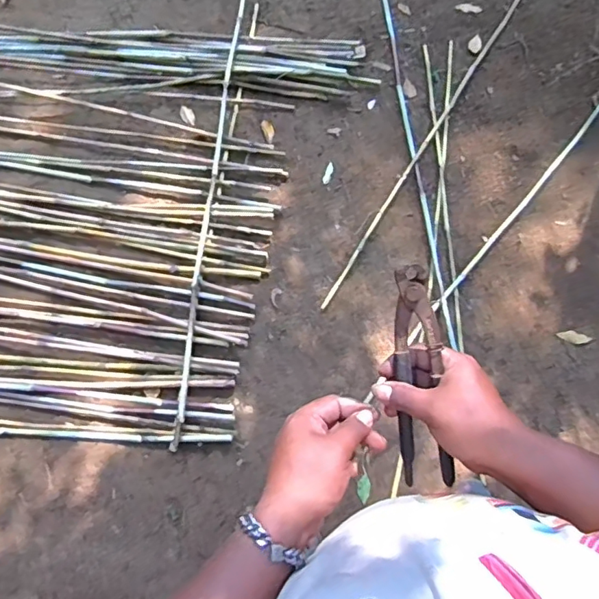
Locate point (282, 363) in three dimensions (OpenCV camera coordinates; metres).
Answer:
(-0.046, 0.175, 1.498)

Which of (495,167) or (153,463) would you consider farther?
(495,167)

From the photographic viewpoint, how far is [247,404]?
144.5cm

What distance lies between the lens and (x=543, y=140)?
5.838 ft

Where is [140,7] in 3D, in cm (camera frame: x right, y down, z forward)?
(-59.0, -108.4, 203.5)

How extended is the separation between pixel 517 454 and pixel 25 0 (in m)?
2.340

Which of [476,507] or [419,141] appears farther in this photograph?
[419,141]

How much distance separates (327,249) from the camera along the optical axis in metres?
1.630

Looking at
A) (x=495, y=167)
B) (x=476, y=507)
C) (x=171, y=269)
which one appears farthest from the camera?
(x=495, y=167)

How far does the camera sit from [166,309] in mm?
1513

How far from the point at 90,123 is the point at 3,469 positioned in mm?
1074

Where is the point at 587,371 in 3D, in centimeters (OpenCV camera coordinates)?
(78.9, 19.6, 150.9)

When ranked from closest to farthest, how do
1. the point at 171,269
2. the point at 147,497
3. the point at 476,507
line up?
1. the point at 476,507
2. the point at 147,497
3. the point at 171,269

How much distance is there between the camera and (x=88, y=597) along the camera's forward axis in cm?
128.4

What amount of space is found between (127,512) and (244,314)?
58.1cm

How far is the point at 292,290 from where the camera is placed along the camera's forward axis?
61.73 inches

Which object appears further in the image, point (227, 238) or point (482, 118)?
point (482, 118)

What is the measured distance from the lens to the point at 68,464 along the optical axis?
4.536 ft

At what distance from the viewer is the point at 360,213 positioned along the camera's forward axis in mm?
1681

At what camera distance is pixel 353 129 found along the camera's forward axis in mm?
1806

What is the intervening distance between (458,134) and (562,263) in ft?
1.752

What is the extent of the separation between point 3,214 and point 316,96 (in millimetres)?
1058

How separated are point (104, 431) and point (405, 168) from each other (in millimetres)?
1174
